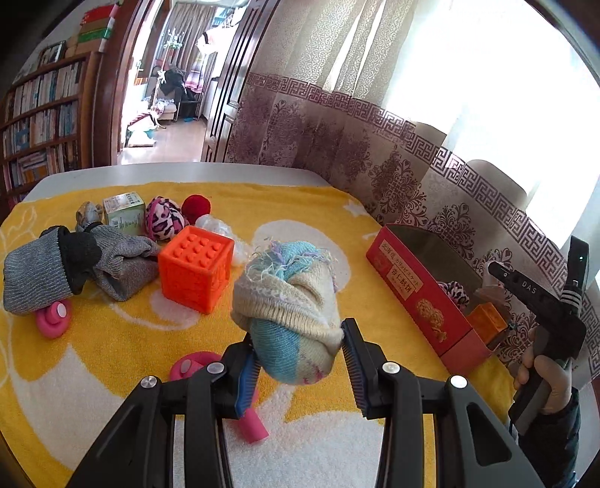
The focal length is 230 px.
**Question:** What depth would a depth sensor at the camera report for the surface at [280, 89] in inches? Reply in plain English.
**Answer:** The camera is 18.4 in from the surface at [280, 89].

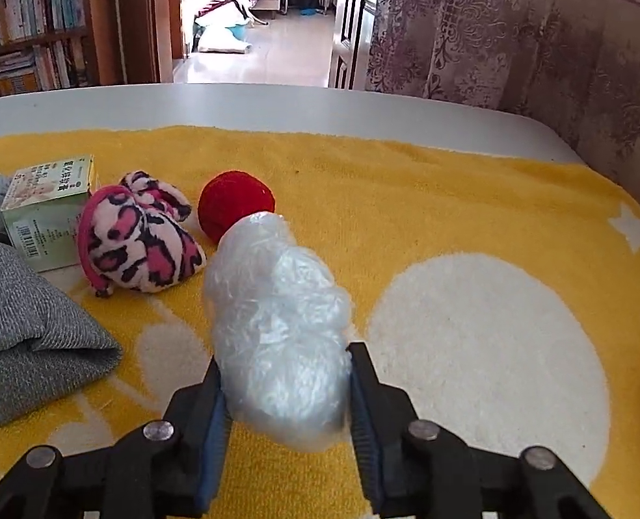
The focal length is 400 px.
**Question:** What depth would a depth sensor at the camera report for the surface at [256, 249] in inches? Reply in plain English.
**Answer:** The camera is 4.8 in from the surface at [256, 249].

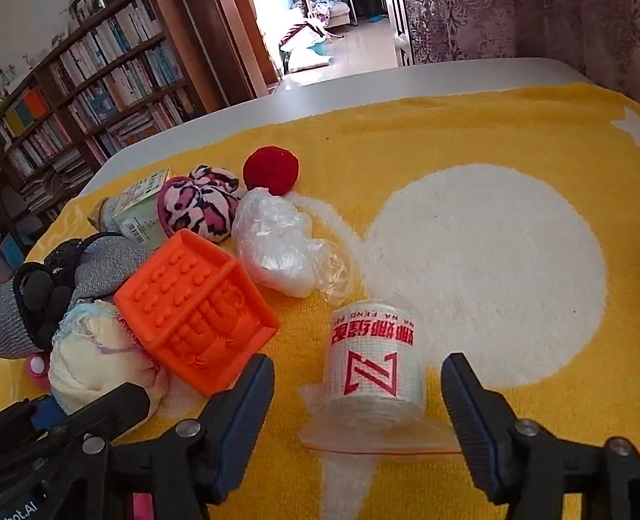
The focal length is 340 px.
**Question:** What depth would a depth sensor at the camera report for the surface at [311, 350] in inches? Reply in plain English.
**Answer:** The camera is 6.2 in from the surface at [311, 350].

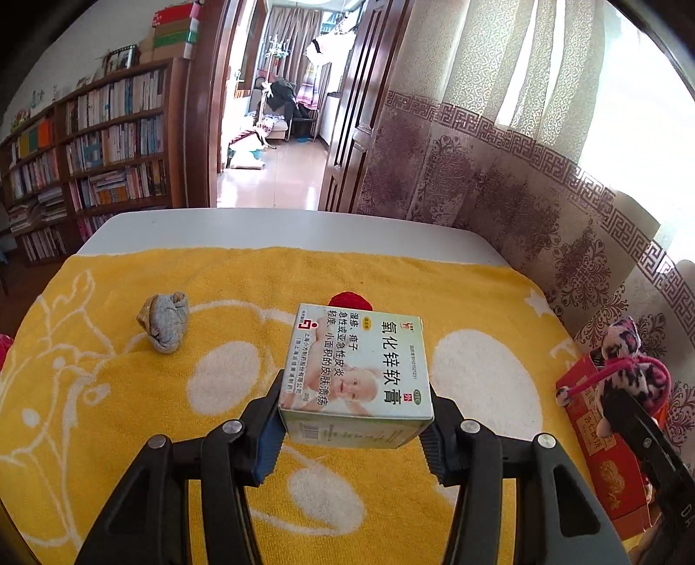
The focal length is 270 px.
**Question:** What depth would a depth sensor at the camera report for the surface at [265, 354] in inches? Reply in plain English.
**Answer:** The camera is 8.3 in from the surface at [265, 354].

